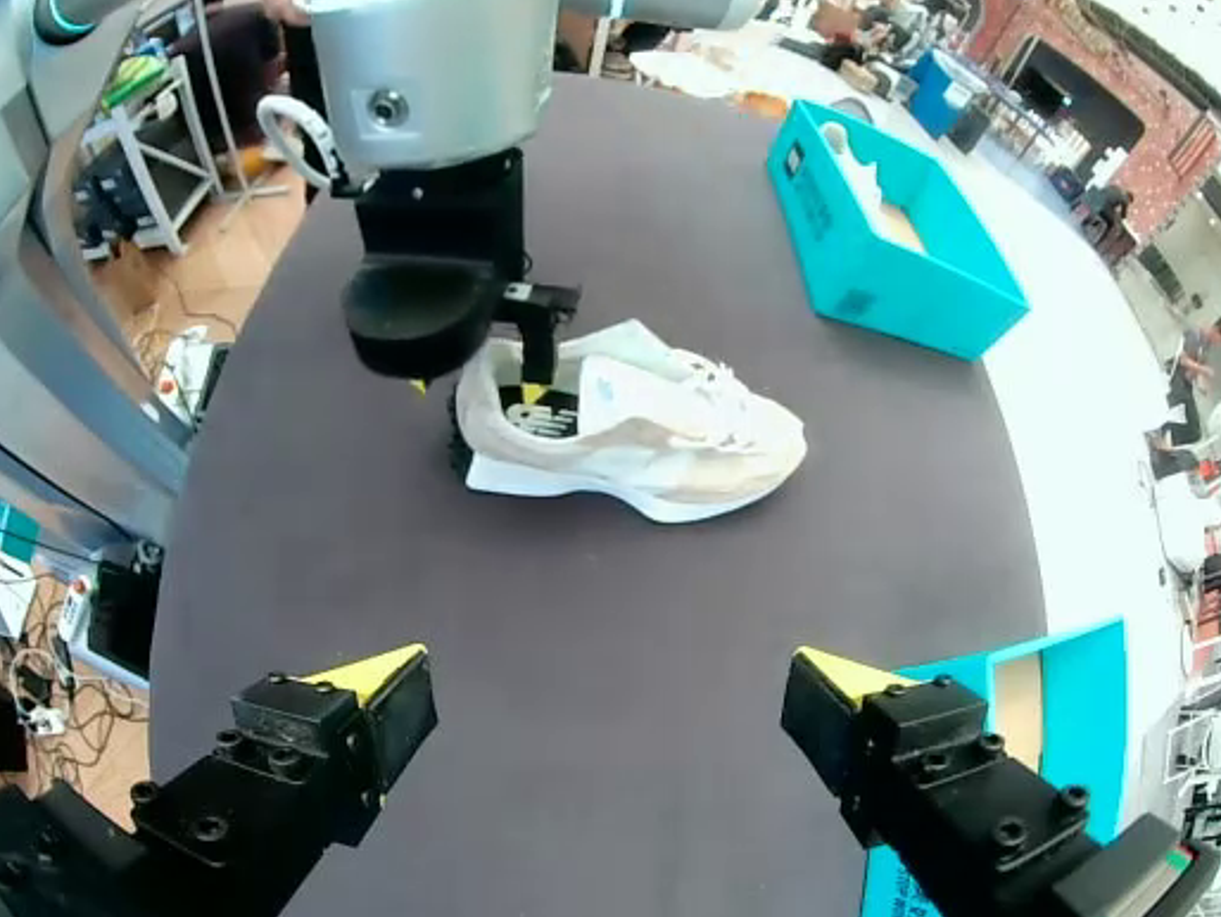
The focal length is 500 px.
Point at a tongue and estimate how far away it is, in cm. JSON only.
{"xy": [616, 390], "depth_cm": 34.1}
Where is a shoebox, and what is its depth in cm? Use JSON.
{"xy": [922, 276], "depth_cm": 46.0}
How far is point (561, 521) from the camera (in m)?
0.39
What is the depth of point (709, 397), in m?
0.36
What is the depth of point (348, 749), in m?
0.07
